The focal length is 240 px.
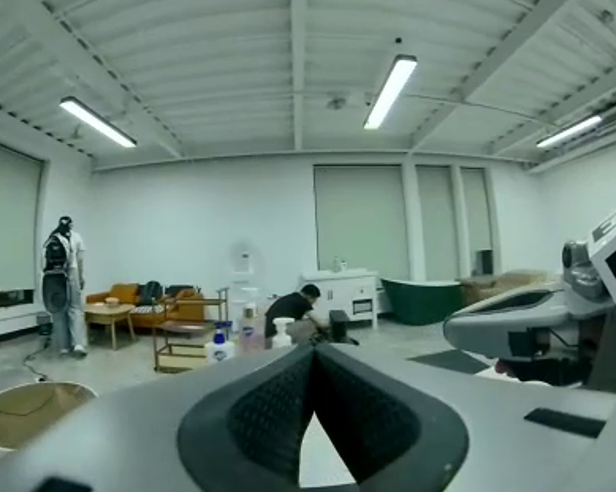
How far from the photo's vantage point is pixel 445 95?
7.867ft

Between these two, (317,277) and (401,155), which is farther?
(401,155)

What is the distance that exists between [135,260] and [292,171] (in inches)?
119.33

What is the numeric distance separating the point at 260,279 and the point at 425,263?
9.070 feet

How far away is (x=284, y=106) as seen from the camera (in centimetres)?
271.1

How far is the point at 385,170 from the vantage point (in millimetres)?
3961

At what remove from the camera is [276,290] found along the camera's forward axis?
12.014ft

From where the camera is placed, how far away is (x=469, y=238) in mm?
3967

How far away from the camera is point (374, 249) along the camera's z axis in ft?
12.754

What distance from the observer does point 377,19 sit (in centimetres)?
141.9

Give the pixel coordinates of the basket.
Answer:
(32, 415)

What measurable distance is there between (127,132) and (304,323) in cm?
361.3

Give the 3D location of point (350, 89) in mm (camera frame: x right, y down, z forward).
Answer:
(490, -1792, 2397)

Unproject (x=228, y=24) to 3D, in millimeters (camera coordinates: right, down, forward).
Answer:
(-642, -1757, 1415)

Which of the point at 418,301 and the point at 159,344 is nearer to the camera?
the point at 159,344

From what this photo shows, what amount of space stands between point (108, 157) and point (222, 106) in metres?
2.709

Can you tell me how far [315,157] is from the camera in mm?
3826
